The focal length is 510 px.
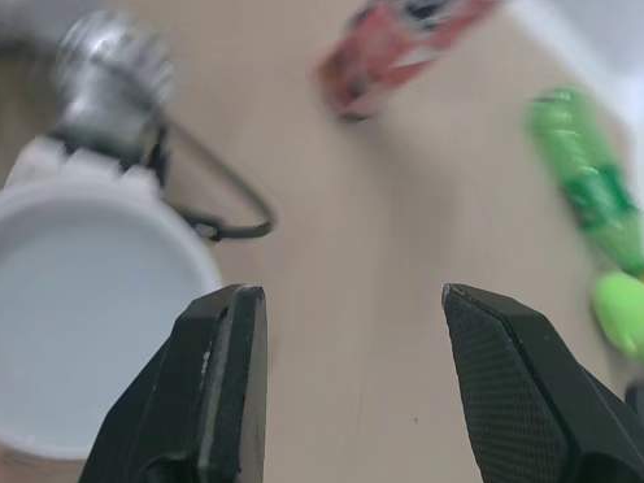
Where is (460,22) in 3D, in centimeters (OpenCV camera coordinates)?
(9.0, -14.2, 33.4)

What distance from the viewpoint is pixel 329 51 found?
0.432 metres

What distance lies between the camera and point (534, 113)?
603mm

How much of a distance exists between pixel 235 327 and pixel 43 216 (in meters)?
0.068

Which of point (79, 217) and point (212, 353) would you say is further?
point (79, 217)

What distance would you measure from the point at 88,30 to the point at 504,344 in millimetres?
238

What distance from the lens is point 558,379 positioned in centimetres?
6.7

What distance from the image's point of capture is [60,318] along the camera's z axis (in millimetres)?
117

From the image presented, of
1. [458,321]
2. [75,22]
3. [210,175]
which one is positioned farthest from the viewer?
[210,175]

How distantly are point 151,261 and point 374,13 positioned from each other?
29.2 centimetres

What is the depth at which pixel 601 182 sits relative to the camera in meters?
0.569

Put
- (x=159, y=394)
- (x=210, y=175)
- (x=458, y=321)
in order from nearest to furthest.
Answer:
(x=159, y=394), (x=458, y=321), (x=210, y=175)

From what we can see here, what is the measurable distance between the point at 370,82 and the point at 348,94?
0.078 feet

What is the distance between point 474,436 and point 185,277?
7.6 cm

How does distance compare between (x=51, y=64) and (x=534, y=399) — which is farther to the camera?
(x=51, y=64)

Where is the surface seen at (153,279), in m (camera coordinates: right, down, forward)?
(-0.042, 0.010, 0.125)

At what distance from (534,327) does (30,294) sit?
10.7cm

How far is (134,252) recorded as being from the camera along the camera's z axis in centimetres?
12.4

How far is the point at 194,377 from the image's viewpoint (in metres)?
0.064

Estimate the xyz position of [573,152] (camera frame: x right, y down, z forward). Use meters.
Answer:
(0.283, -0.100, 0.580)

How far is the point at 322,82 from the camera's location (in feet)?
1.353

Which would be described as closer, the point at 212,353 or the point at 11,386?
the point at 212,353

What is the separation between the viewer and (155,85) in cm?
25.6
